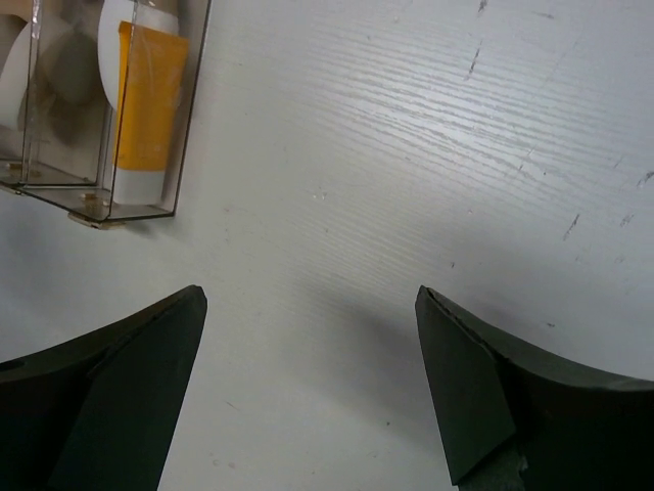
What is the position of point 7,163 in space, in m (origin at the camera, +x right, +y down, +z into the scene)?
(-0.257, -0.071, 0.318)

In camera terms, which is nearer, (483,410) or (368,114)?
(483,410)

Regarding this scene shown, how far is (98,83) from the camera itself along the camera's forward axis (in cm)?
31.1

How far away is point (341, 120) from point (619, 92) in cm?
14.6

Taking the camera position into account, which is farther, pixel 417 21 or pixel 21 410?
pixel 417 21

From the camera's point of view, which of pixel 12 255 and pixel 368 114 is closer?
pixel 368 114

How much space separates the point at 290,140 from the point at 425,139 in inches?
3.43

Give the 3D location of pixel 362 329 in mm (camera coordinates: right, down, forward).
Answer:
(23, 51, 262)

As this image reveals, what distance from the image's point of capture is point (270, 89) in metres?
0.263

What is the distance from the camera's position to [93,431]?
0.080 m

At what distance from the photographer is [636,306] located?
0.206m

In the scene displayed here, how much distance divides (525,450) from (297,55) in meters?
0.249

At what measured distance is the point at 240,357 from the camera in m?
0.300

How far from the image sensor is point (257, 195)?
10.91 inches

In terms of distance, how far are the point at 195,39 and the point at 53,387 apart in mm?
276

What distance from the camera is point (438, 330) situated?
12.4cm

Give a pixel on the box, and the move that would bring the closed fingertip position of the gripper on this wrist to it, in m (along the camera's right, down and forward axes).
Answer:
[87, 133], offset (-0.189, -0.113, 0.174)

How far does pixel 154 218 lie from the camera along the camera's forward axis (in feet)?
0.953
